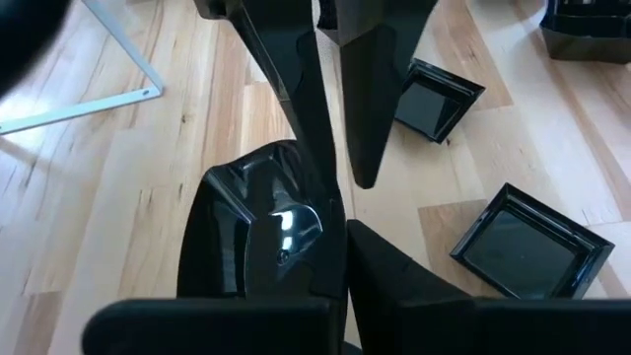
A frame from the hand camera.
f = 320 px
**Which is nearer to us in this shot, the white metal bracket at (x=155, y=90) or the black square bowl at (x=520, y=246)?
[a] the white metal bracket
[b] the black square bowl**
b

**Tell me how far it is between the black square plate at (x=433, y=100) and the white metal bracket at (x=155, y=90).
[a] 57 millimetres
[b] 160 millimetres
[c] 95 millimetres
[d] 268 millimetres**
d

